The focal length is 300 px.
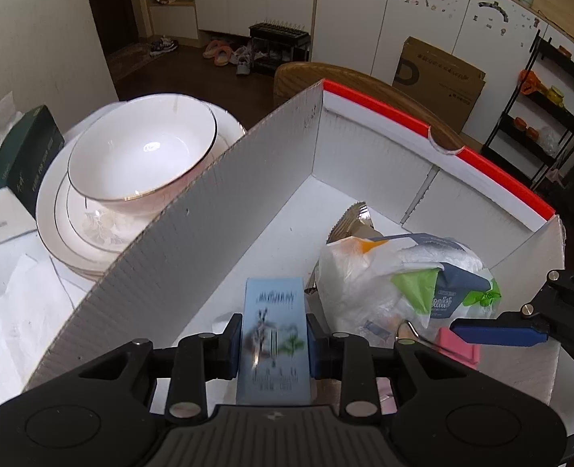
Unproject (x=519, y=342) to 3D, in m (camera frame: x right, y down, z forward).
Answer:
(0.126, 0.056, 0.118)

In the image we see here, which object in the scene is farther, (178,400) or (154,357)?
(154,357)

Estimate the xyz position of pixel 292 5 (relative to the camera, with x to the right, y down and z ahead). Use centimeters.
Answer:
(5.3, -139.4, 145.1)

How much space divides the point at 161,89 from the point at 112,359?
208.5cm

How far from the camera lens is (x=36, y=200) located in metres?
0.235

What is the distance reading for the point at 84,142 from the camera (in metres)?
0.188

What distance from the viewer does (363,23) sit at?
1.344 metres

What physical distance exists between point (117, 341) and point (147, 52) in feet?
8.926

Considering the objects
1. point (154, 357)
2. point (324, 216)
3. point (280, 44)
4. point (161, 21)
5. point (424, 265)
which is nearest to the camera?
point (154, 357)

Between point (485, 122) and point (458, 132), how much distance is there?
0.214 m

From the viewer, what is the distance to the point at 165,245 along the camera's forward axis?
0.471 ft

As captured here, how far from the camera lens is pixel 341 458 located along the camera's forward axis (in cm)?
4.4

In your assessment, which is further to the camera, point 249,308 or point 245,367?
point 249,308

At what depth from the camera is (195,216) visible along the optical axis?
15.5 centimetres

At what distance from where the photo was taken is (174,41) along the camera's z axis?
208.6 centimetres

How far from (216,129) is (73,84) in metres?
1.016

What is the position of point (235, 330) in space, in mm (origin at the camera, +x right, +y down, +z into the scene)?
(-22, 42, 125)

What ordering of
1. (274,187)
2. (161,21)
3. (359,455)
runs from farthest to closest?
(161,21), (274,187), (359,455)

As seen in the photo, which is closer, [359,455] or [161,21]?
[359,455]

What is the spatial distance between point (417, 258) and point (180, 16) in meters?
2.686

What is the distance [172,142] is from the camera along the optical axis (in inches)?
8.80

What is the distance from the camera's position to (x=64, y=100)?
0.769 metres

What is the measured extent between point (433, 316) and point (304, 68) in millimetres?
378
